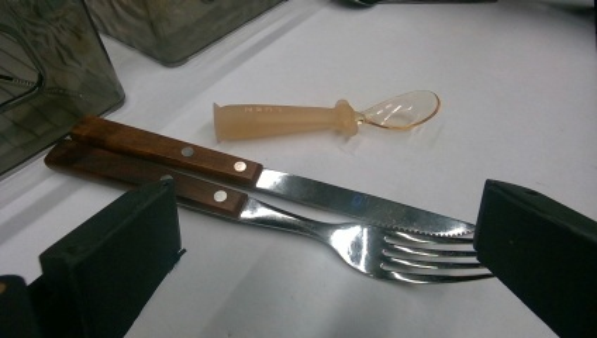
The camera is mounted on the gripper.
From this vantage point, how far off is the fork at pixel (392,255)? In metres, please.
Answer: 0.132 m
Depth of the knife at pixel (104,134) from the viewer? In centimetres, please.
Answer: 15.0 cm
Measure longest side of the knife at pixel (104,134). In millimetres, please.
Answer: 196 mm
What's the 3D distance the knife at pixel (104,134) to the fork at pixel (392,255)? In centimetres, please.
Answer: 14.8 cm
